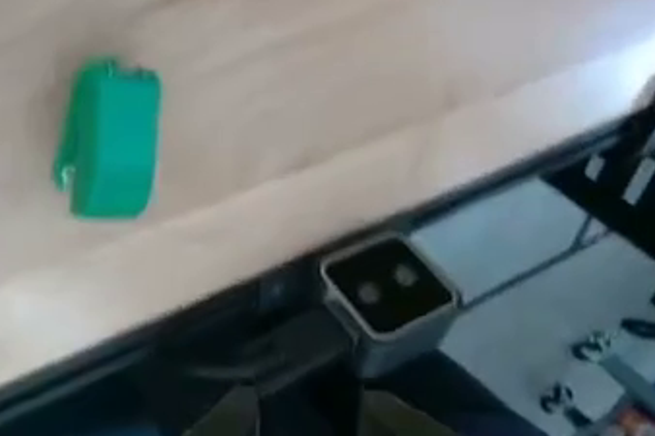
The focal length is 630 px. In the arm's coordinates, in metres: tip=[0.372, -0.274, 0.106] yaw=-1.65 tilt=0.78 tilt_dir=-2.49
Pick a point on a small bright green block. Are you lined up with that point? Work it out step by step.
Small bright green block: pixel (109, 148)
Going straight down, the gripper lands at: (96, 153)
Gap right in the image ≈ 0.003 m
Gap up in the image ≈ 0.000 m
Image right, in the arm's axes = (cos(yaw), sin(yaw)) = (cos(-1.65), sin(-1.65)) = (-0.079, -0.997)
Image up, in the arm's axes = (-sin(yaw), cos(yaw)) = (0.997, -0.079)
Move = gap right × image right + gap up × image up = 0.003 × (-0.079, -0.997) + 0.000 × (0.997, -0.079) = (0.000, -0.003) m
New position = tip + move = (0.372, -0.274) + (0.000, -0.003) = (0.372, -0.277) m
Length of the move = √(0.000² + (-0.003)²) = 0.003 m
Lined up (within 0.02 m)? 0.003 < 0.02, so yes
